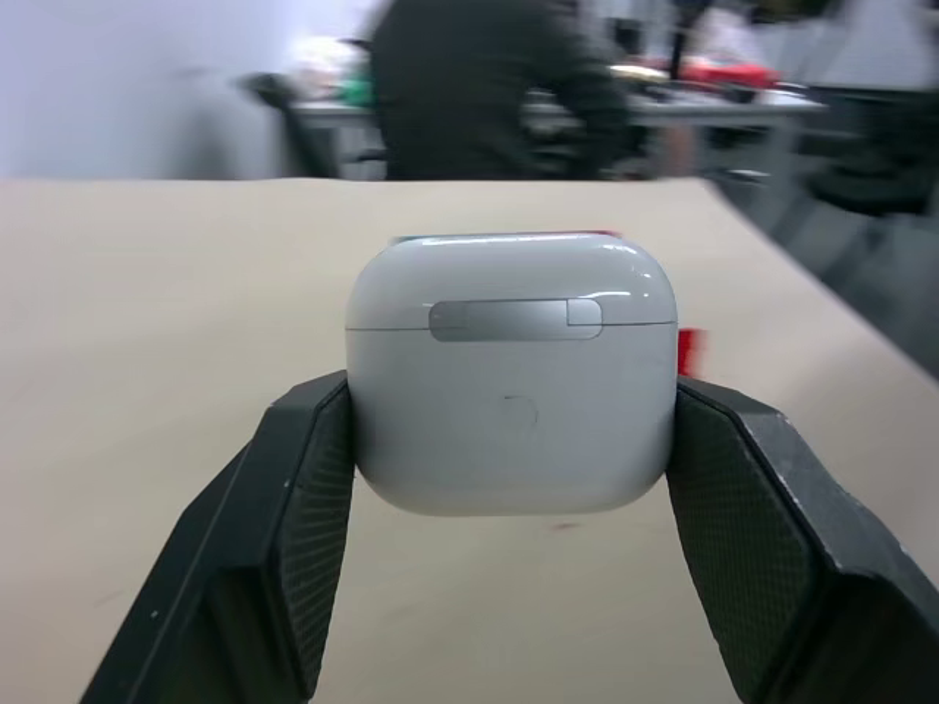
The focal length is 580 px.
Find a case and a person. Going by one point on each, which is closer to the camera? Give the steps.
Case: at (511, 374), depth ≈ 8.7 cm
Person: at (484, 75), depth ≈ 100.1 cm
Compare the depths: 8.7 < 100.1
Closer to the camera: case
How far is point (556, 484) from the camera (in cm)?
8.9
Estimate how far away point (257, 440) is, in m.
0.074
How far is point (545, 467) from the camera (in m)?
0.088
